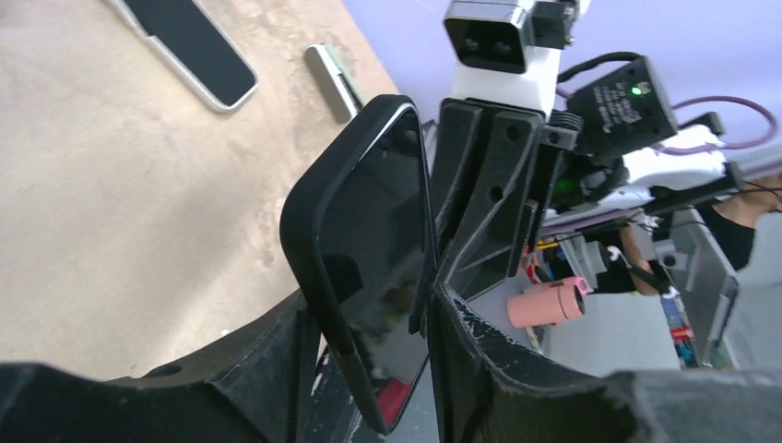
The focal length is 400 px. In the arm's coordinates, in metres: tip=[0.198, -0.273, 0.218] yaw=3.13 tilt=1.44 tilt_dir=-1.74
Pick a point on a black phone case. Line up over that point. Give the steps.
Black phone case: at (311, 196)
Spot straight below the gripper: (138, 364)
Gap right in the image ≈ -0.058 m, after correcting for the viewing angle (in raw pixels, the point is right of the landing spot)
Gap up in the image ≈ -0.002 m
Image right, in the arm's axes = (cos(yaw), sin(yaw)) = (cos(3.13), sin(3.13)) = (-1.000, 0.012)
Image up, in the arm's axes = (-sin(yaw), cos(yaw)) = (-0.012, -1.000)
Move = gap right × image right + gap up × image up = -0.058 × (-1.000, 0.012) + (-0.002) × (-0.012, -1.000) = (0.058, 0.001) m
Goal = tip + move = (0.198, -0.273) + (0.058, 0.001) = (0.256, -0.272) m
Length of the move = √(0.058² + 0.001²) = 0.058 m
Lined up before the move (within 0.02 m)? 0.058 ≥ 0.02, so no
